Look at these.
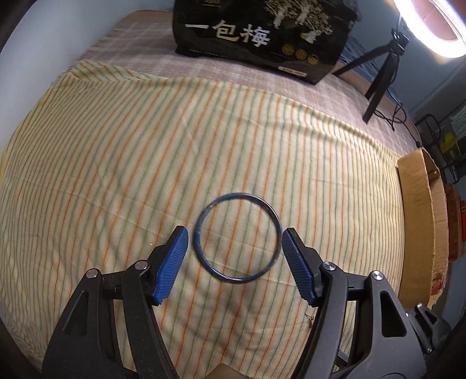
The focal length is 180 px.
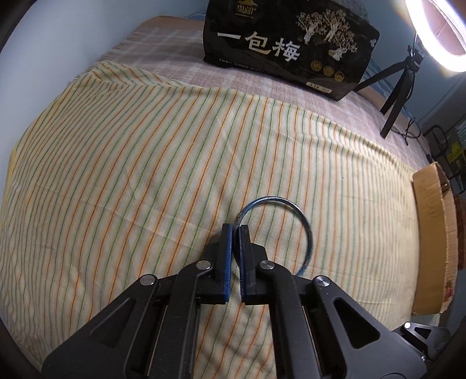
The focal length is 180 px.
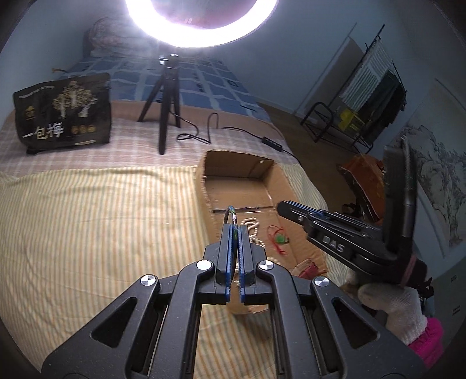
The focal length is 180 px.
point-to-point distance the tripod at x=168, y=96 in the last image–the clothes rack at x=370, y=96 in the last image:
2.379 m
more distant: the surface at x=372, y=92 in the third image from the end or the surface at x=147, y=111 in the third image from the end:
The surface at x=372, y=92 in the third image from the end
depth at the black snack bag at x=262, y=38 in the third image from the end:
0.177 m
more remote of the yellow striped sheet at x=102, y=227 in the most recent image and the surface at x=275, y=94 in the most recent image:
The surface at x=275, y=94 in the most recent image
